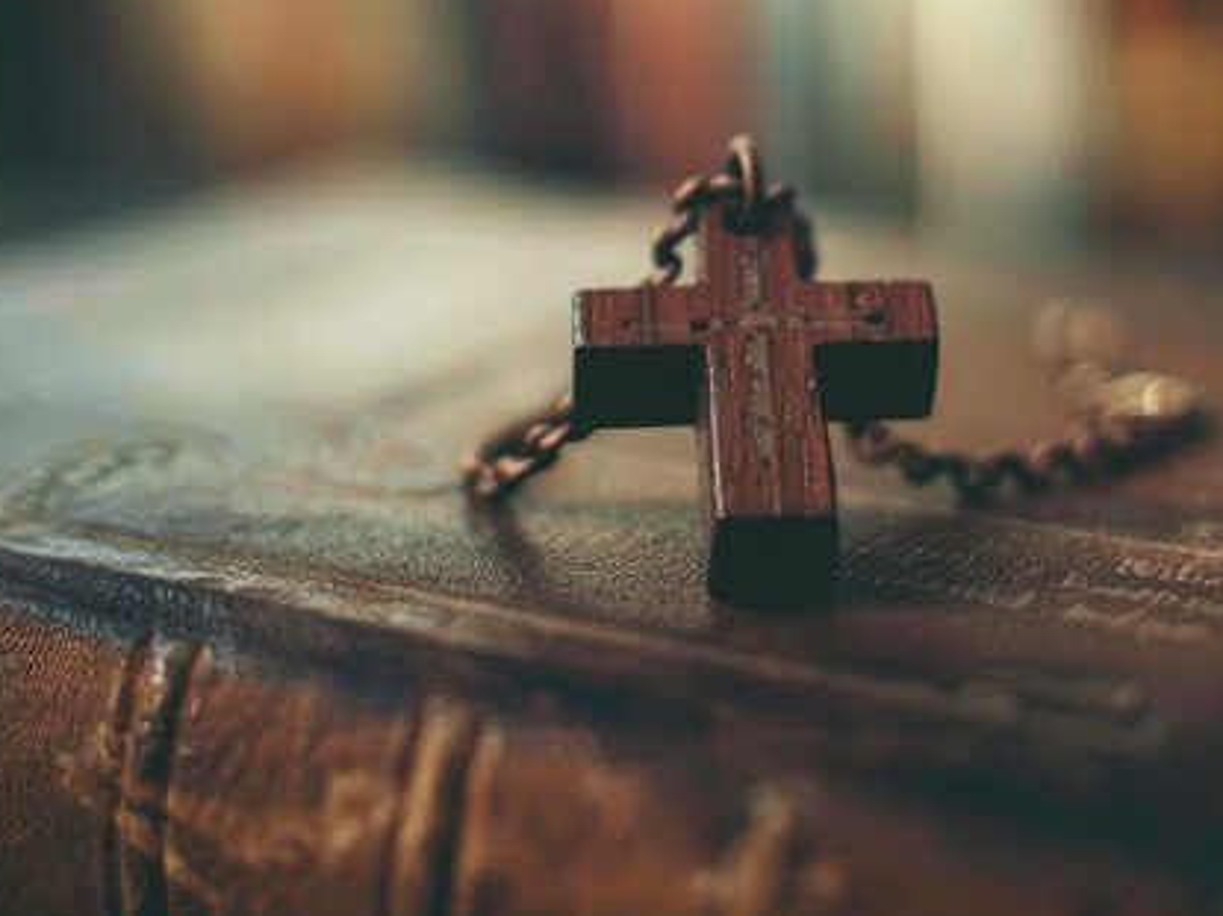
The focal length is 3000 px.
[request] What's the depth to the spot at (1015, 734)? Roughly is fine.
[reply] 26 centimetres
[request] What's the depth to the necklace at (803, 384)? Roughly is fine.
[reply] 30 centimetres
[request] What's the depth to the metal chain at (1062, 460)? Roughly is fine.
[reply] 34 centimetres
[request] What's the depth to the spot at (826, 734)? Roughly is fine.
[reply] 27 centimetres
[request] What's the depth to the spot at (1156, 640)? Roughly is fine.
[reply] 28 centimetres
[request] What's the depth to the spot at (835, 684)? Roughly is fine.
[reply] 27 centimetres
